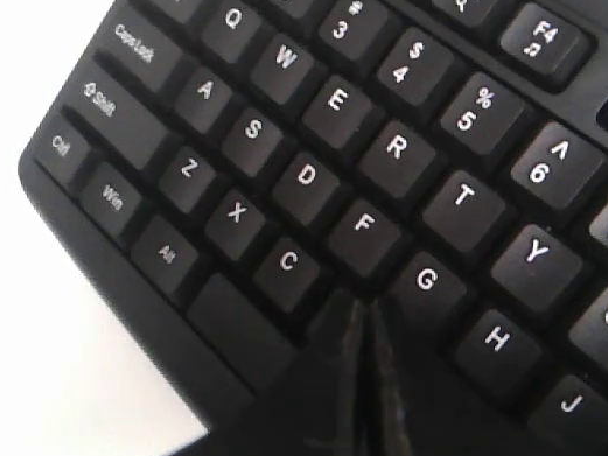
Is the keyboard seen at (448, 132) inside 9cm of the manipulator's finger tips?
Yes.
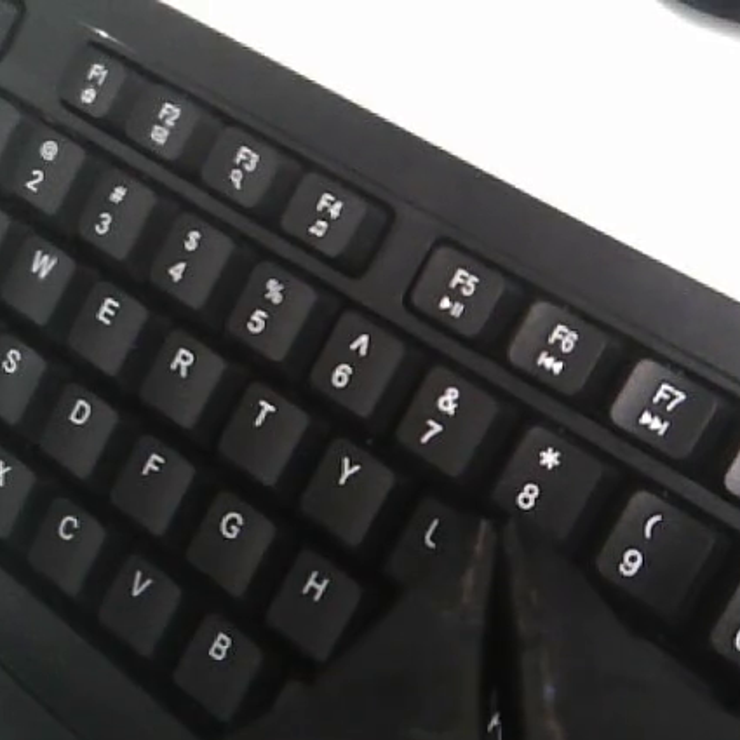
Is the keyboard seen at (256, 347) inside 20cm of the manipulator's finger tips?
Yes.
